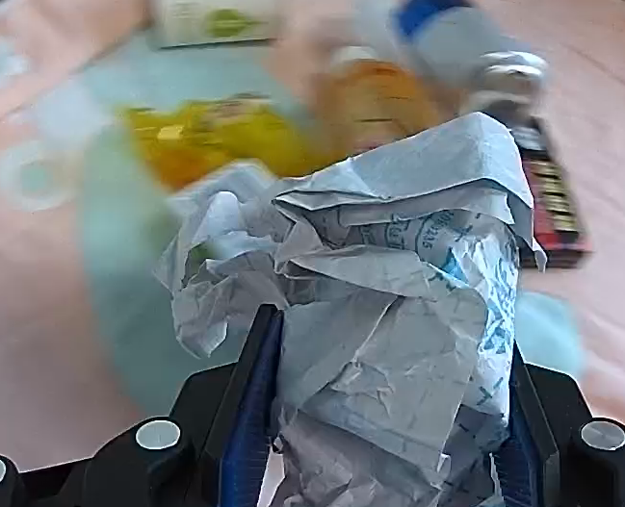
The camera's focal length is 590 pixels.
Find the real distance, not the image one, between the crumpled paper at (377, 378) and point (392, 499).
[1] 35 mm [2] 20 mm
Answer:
2
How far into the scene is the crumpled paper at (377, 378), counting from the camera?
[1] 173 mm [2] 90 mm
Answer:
2
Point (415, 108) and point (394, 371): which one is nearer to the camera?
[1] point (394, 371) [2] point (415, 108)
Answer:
1
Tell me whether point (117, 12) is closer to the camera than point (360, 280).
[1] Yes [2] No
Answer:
2
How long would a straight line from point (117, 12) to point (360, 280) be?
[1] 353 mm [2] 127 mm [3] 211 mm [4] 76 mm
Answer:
1
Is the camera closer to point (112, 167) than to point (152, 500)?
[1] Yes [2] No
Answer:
2
